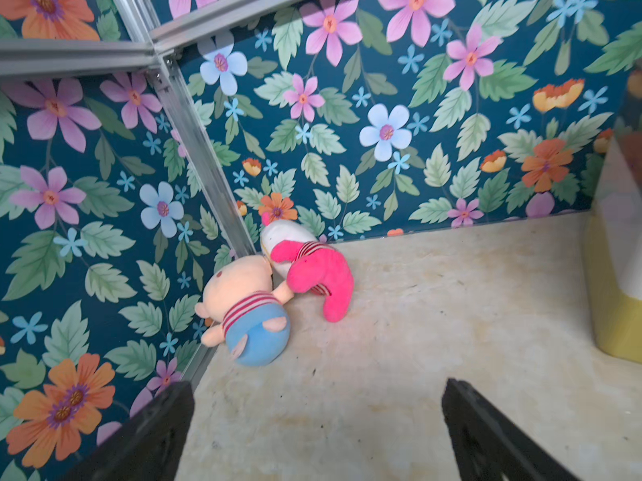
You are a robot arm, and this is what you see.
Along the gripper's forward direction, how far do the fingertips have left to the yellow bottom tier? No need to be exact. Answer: 0.12 m
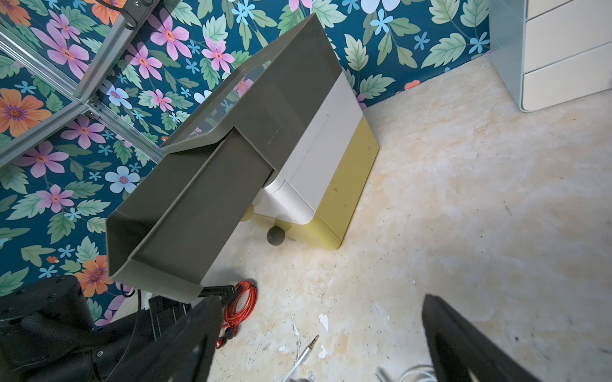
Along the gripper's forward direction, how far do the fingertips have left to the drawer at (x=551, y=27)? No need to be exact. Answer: 0.19 m
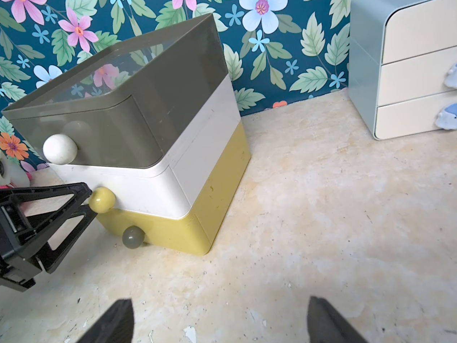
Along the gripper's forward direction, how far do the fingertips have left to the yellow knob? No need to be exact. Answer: 0.17 m
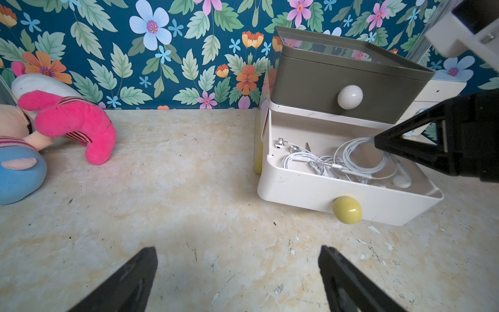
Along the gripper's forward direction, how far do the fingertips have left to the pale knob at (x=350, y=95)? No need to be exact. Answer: 0.17 m
